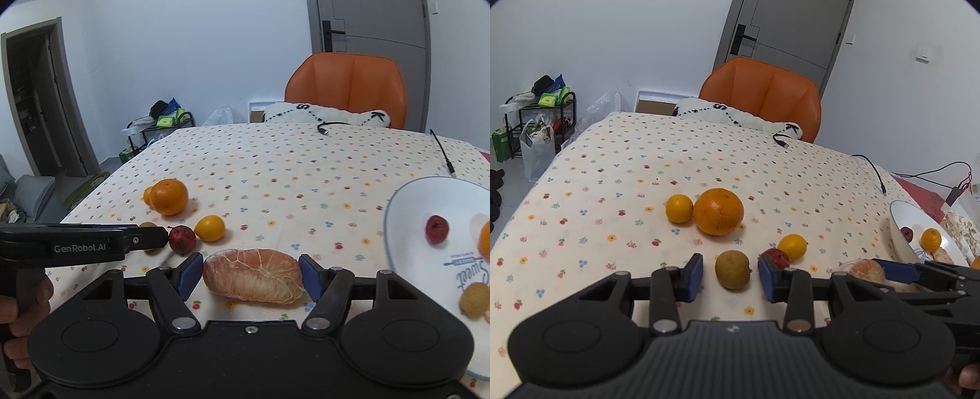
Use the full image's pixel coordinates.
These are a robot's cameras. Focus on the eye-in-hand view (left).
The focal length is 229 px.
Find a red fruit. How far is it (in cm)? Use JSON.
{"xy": [437, 228], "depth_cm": 14.6}
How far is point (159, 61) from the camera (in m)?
1.57
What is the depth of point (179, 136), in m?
0.49
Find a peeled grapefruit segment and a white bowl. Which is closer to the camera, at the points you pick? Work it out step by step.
Peeled grapefruit segment: at (254, 276), depth: about 12.5 cm
White bowl: at (407, 246), depth: about 15.1 cm
Comparison: 12.5 < 15.1
Closer to the camera: peeled grapefruit segment
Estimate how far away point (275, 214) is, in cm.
22.9
